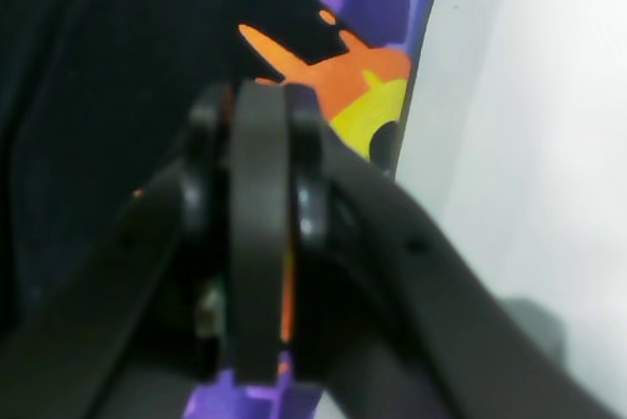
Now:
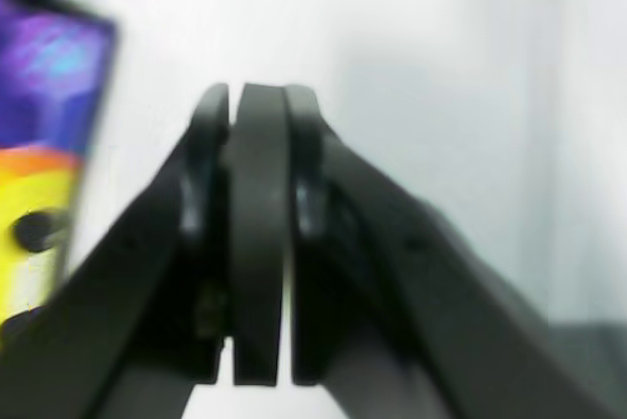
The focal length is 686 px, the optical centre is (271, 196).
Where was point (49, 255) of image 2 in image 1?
hidden
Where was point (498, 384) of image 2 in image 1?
on the gripper
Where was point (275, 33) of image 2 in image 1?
out of view
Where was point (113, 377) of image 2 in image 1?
on the gripper
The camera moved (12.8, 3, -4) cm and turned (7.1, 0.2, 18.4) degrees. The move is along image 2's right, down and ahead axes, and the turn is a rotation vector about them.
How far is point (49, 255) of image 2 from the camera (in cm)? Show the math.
Same point in image 1: hidden, so can't triangulate
Depth by eye: about 25.3 cm
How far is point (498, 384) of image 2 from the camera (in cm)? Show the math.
Same point in image 1: it moves with the camera, so can't triangulate
Depth by eye: about 6.4 cm
